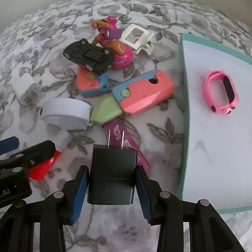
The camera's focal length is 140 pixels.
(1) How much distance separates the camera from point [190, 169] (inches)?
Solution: The depth is 5.4 inches.
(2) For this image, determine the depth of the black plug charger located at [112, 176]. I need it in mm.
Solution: Roughly 104 millimeters.
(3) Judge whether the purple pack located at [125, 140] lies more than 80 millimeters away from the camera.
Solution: yes
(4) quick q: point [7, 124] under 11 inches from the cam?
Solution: yes
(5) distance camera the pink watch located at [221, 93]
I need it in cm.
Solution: The pink watch located at [221, 93] sits about 15.7 centimeters away.
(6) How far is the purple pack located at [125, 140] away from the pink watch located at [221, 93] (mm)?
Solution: Estimated: 152 millimeters.
